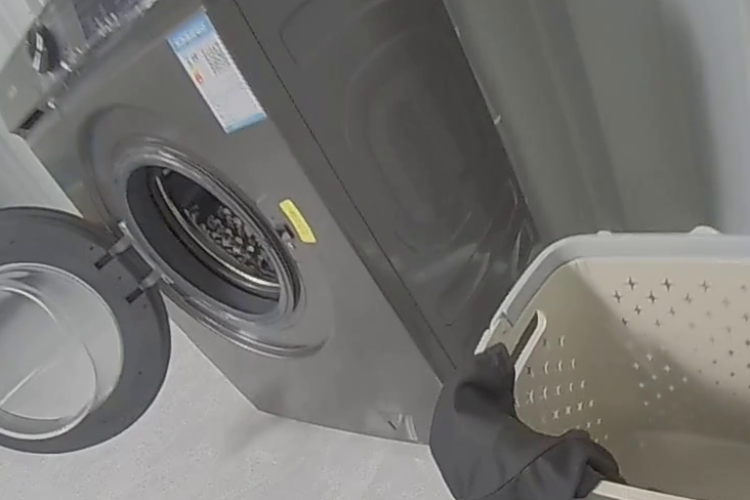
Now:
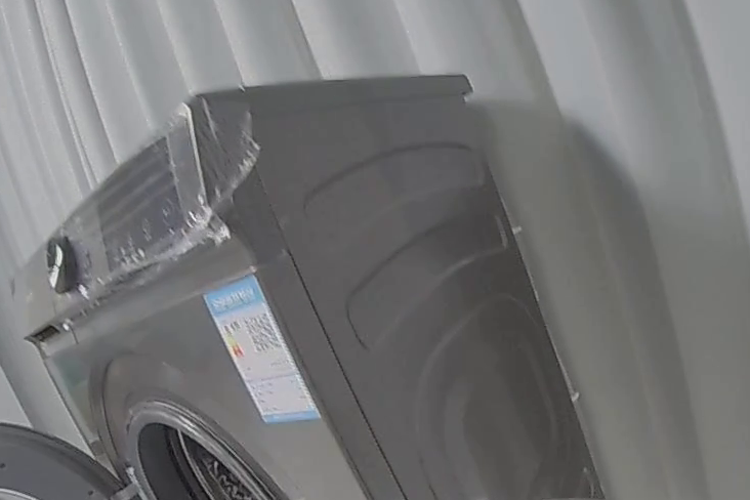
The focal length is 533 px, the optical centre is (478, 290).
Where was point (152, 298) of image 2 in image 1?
[123, 54]
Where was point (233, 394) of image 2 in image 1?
[198, 118]
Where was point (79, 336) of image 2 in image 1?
[63, 110]
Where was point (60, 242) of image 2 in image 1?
[38, 31]
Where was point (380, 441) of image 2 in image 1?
[316, 134]
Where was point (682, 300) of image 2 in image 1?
[589, 32]
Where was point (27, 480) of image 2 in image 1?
[35, 249]
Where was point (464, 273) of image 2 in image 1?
[383, 7]
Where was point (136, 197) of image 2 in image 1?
out of view
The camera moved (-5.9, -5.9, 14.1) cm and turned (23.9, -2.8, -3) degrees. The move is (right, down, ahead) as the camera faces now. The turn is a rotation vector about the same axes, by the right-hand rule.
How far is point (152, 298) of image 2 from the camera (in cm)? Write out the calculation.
In image 1: (123, 54)
Lens distortion: too large to triangulate
Estimated depth ≈ 41.4 cm
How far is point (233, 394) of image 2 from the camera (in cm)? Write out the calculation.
In image 1: (198, 118)
Lens distortion: too large to triangulate
Estimated depth ≈ 41.6 cm
